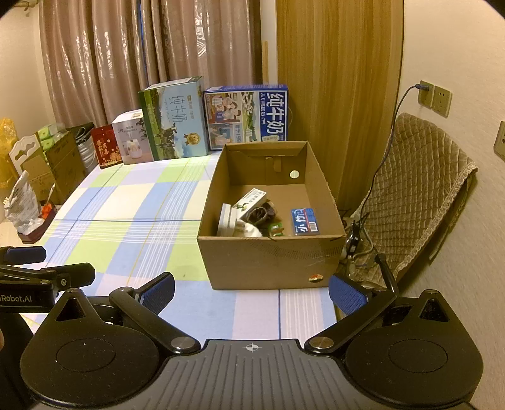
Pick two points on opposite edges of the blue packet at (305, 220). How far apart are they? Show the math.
Real span ≈ 5.0 cm
Edges: (293, 223), (316, 219)
Apparent span = √((316 − 293)² + (223 − 219)²) = 23 px
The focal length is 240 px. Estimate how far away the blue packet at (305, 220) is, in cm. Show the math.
Depth = focal length × real span ÷ apparent span = 240 × 5.0 ÷ 23 = 52.2 cm
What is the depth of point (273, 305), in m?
0.378
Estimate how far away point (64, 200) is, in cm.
113.0
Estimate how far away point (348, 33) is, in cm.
59.6
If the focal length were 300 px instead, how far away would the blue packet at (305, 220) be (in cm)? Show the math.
Depth = focal length × real span ÷ apparent span = 300 × 5.0 ÷ 23 = 65.2 cm
